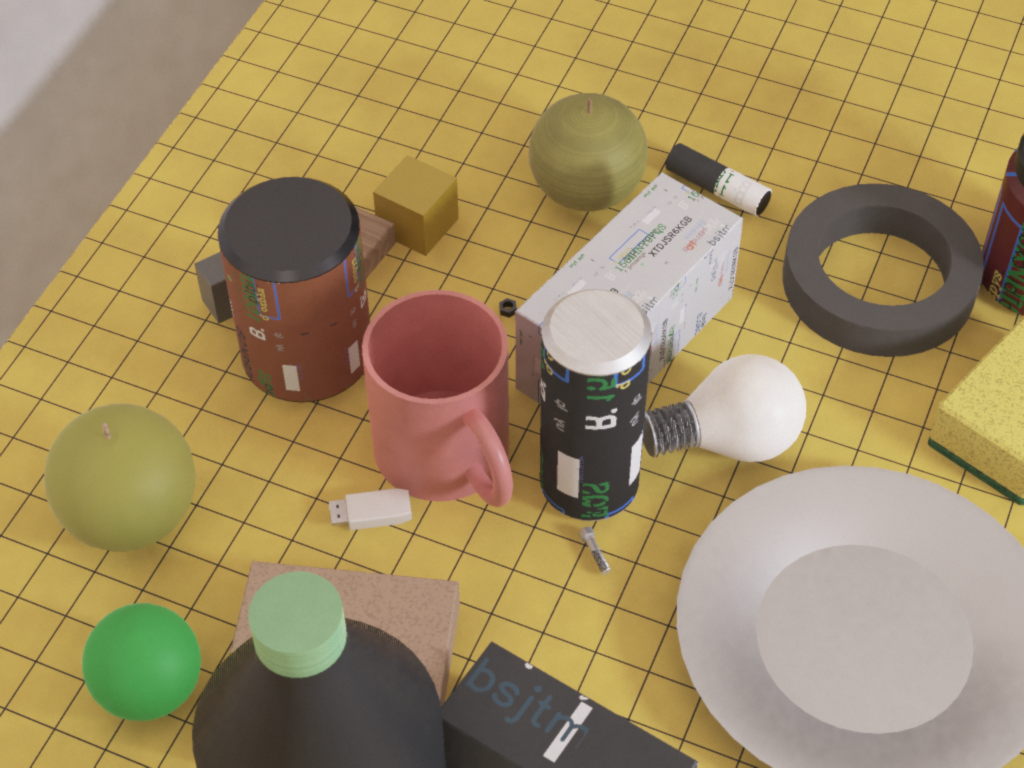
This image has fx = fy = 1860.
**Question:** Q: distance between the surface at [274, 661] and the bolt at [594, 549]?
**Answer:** around 39.3 centimetres

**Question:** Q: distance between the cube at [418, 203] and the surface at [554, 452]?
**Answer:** around 20.6 centimetres

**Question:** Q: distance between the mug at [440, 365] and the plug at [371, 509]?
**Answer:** around 9.1 centimetres

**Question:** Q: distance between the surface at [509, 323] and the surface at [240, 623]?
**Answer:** around 25.0 centimetres

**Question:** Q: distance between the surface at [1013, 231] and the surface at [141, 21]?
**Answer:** around 66.4 centimetres

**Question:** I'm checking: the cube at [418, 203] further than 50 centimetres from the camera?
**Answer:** yes

